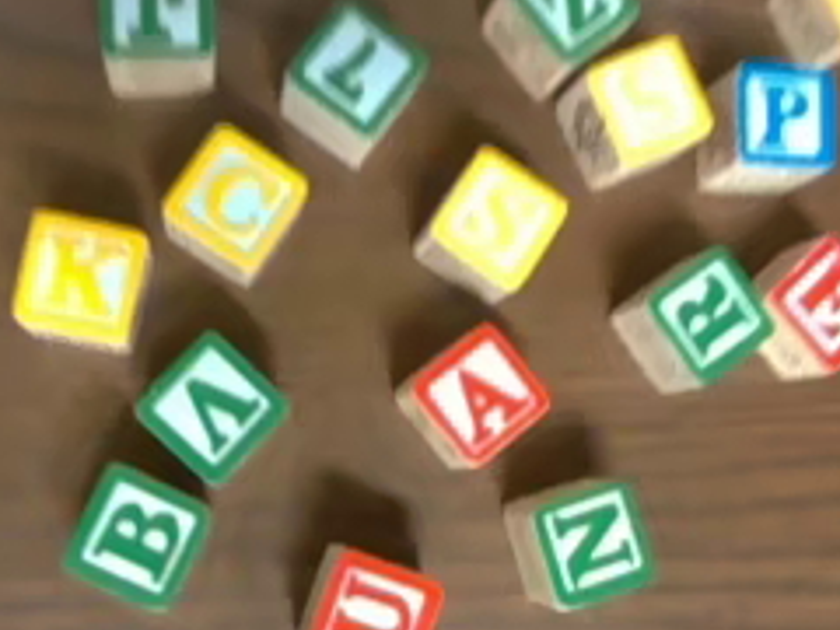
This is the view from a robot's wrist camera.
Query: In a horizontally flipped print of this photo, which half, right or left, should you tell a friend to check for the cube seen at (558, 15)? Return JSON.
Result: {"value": "left"}
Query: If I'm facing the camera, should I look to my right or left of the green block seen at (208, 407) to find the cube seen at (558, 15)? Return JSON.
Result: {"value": "left"}
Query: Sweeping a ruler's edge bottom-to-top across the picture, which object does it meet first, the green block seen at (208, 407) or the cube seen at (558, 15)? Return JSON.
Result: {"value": "the green block"}
